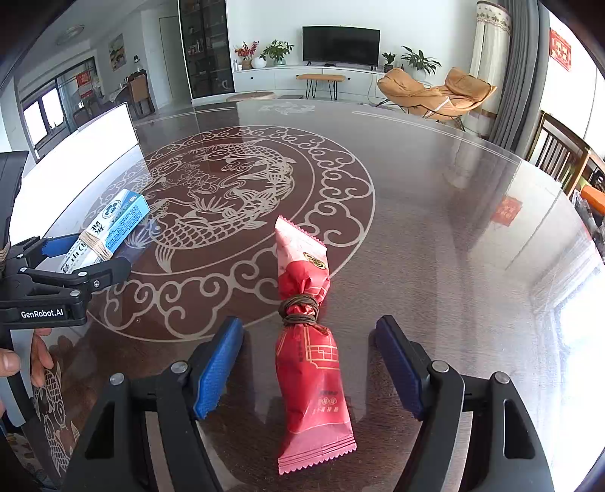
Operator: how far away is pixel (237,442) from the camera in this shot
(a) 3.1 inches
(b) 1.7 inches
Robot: (a)
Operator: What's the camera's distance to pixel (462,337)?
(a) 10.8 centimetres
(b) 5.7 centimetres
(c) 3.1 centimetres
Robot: (a)
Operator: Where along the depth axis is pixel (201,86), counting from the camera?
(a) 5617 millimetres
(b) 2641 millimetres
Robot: (b)
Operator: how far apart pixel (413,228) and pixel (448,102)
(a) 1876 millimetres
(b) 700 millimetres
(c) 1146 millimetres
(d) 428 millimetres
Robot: (a)
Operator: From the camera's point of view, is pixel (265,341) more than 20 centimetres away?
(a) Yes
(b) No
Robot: (b)
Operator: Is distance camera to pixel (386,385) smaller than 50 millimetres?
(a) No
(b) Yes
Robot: (a)
